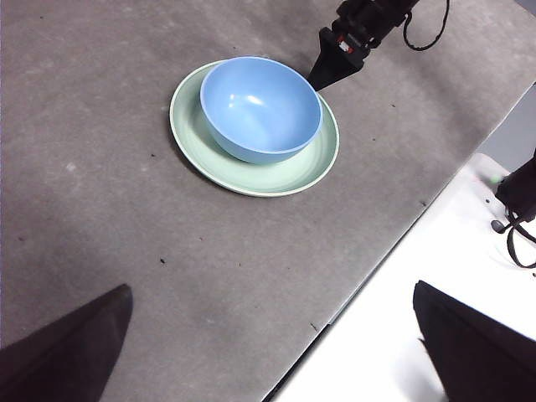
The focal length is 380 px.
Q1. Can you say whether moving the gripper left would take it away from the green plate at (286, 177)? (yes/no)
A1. yes

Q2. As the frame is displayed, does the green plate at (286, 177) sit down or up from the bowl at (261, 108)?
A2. down

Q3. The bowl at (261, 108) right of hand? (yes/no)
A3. no

